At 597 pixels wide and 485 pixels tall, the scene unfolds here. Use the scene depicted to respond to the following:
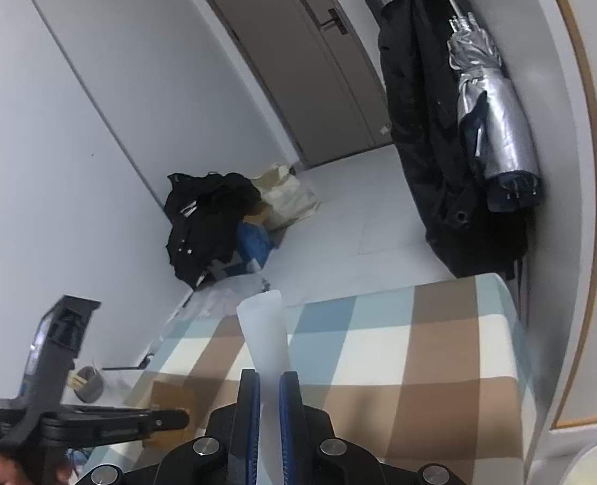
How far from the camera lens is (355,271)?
1.176 meters

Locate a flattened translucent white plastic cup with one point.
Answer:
(265, 332)

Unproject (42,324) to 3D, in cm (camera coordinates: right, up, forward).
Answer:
(-16.4, -4.7, 16.1)

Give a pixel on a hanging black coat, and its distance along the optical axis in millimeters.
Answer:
(428, 136), 388 millimeters

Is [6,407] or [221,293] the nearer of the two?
[6,407]

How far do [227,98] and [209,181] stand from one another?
977mm

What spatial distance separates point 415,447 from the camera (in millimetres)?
182

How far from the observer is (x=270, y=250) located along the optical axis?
5.394ft

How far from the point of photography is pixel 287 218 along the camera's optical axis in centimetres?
175.6

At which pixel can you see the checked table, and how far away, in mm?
[423,378], 228 mm

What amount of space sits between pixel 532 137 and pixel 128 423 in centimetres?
44.9

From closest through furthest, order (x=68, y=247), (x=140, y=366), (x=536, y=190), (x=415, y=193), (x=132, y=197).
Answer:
(x=536, y=190) → (x=415, y=193) → (x=68, y=247) → (x=140, y=366) → (x=132, y=197)

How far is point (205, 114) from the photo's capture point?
1.882m

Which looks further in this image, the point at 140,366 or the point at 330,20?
the point at 330,20

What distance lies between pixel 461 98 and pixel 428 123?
7.5cm

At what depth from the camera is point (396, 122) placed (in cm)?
40.8

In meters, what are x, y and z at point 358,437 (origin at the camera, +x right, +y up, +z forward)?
(0.047, -0.140, 0.209)

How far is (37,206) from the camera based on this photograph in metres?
0.909

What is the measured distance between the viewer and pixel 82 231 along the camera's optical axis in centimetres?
105.6

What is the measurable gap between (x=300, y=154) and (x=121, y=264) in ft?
6.025
